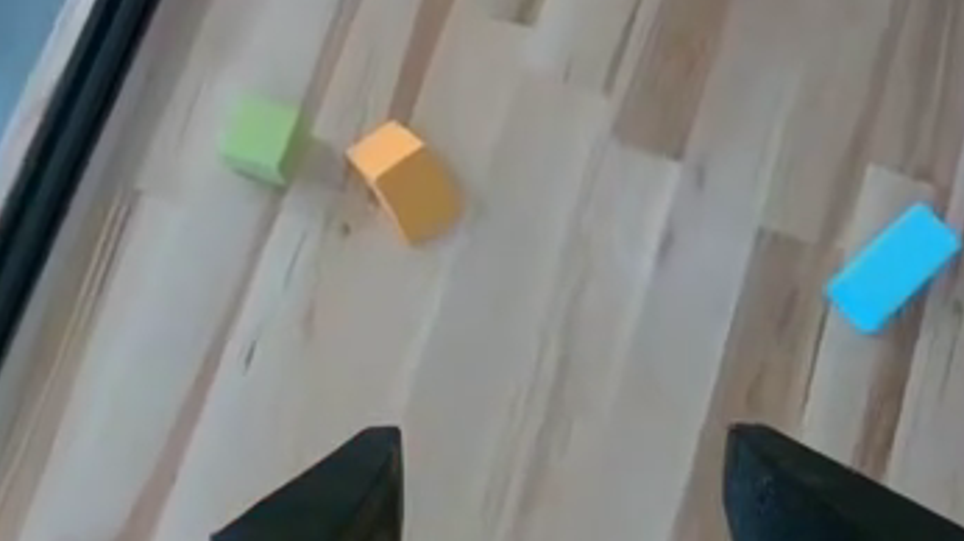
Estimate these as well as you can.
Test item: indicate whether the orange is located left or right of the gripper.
Left

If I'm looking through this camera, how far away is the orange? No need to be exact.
0.41 m

